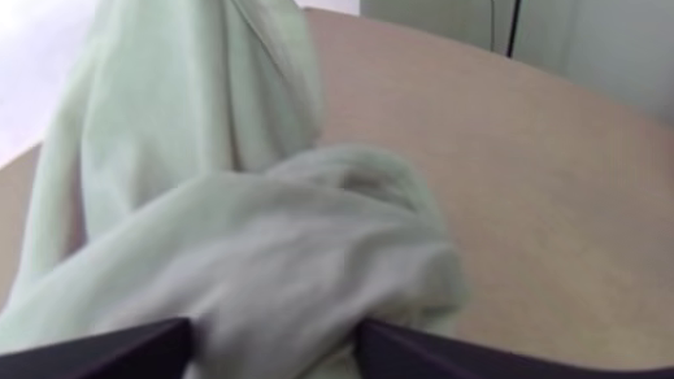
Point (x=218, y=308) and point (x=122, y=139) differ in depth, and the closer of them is point (x=218, y=308).
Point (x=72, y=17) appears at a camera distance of 414 millimeters.
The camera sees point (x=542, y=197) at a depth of 351 millimeters.
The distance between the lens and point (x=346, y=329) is 107 millimeters.
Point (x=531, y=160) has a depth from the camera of 390 millimeters.
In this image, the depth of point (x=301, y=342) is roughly 103 millimeters.
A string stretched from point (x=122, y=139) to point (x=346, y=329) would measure 96 millimeters.
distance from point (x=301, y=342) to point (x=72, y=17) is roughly 481 millimeters
